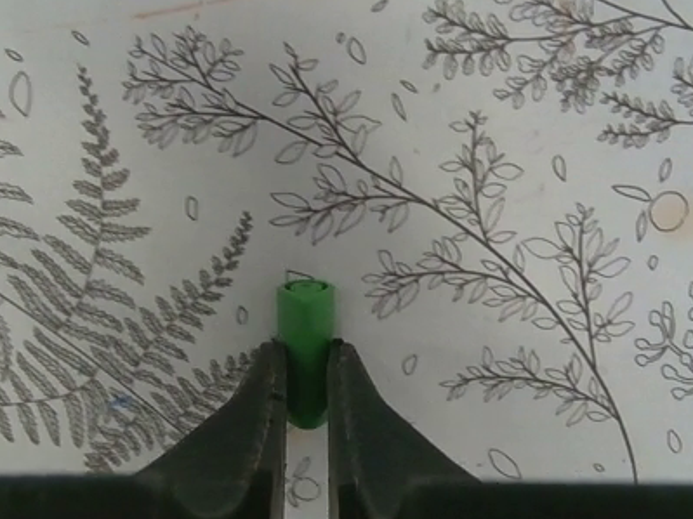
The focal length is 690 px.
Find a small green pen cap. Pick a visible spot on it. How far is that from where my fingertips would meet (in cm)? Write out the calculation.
Where the fingertips would meet: at (310, 357), depth ≈ 14.9 cm
Small green pen cap: at (306, 301), depth ≈ 14.2 cm
Ahead = object depth − fingertip depth = 14.2 − 14.9 = -0.7 cm
Right of the fingertips ≈ -0.1 cm
Down from the fingertips ≈ -1.3 cm
Distance = √(ahead² + right² + down²) = √((-0.7)² + (-0.1)² + (-1.3)²) = 1.5 cm
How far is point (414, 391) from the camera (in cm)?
15.8
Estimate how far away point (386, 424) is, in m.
0.097
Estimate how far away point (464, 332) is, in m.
0.155
